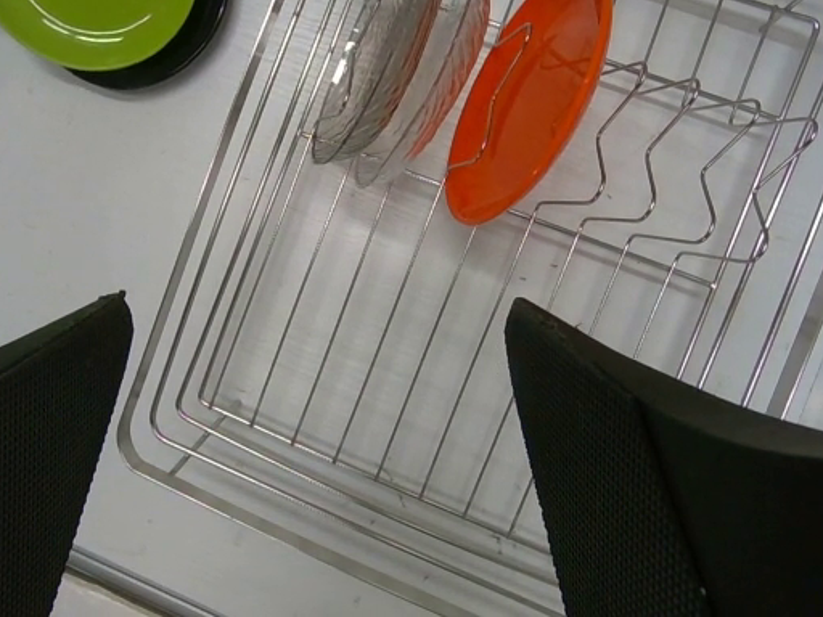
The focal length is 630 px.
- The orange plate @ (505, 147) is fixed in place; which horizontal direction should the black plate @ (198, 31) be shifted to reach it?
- Right.
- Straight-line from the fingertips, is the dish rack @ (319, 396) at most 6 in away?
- No.
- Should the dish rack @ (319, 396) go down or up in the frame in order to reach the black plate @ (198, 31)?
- Up.
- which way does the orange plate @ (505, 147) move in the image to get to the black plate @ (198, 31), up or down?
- Up.
